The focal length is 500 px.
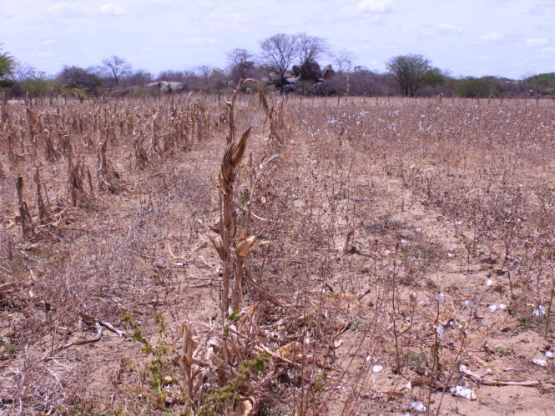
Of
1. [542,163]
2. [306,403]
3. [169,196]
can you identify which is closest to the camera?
[306,403]

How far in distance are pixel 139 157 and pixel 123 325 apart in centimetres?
458

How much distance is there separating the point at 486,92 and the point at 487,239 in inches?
1281

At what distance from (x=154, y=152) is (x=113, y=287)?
180 inches

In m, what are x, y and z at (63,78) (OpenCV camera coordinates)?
(-15.50, -9.39, 36.24)

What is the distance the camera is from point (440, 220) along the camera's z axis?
197 inches

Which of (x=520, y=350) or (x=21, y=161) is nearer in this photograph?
(x=520, y=350)

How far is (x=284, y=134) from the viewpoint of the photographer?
938cm

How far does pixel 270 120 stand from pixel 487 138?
4.28 m

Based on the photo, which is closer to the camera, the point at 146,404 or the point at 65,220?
the point at 146,404

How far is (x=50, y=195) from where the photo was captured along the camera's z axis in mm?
6042

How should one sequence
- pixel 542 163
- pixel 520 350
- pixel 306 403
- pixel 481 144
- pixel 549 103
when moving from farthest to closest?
pixel 549 103, pixel 481 144, pixel 542 163, pixel 520 350, pixel 306 403

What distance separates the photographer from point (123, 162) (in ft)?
25.9

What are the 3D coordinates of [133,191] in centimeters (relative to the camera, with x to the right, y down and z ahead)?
(-179, -21, 622)

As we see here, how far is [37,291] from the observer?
10.8 feet

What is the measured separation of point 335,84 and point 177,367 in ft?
110

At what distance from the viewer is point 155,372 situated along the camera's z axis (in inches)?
73.6

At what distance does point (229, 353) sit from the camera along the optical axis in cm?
236

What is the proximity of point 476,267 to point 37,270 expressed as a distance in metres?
3.38

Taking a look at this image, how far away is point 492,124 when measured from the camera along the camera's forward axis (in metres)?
10.4

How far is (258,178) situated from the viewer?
247 cm

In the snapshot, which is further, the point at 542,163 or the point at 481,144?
the point at 481,144

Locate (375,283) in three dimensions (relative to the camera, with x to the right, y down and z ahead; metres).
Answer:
(0.67, 0.52, 3.37)
